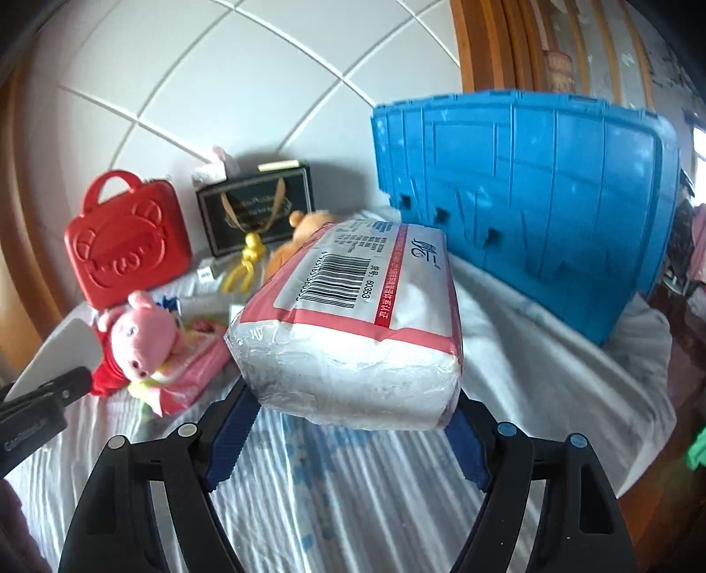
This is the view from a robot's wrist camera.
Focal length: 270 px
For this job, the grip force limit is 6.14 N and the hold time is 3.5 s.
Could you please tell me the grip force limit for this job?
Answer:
The grip force limit is 6.14 N.
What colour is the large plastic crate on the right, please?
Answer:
Blue
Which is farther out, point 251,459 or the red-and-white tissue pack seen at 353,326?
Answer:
Point 251,459 is further away.
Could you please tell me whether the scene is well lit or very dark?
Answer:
Well lit
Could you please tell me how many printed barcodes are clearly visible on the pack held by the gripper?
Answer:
One
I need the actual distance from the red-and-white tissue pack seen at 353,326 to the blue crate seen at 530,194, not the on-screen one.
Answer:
Roughly 11.5 in.
